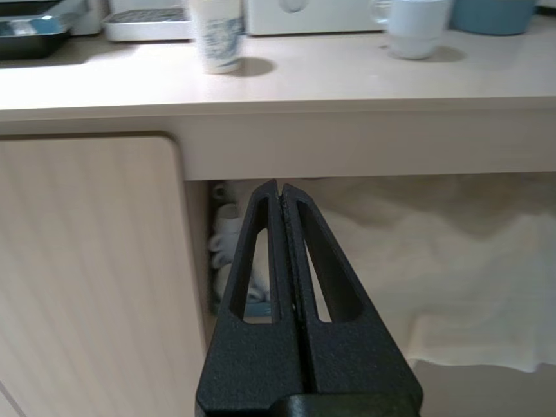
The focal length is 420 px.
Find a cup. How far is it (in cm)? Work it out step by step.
Pixel: (410, 10)
Opposite edges: (378, 23), (447, 23)
Apparent size = 447 - 378 = 69 px
Physical size ≈ 8.6 cm
Depth = focal length · physical size / apparent size = 420 · 8.6 / 69 = 52.3 cm
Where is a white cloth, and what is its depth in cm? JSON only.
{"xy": [488, 253], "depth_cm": 74.4}
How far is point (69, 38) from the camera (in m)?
0.668
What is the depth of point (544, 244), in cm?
73.9
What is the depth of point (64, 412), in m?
0.871
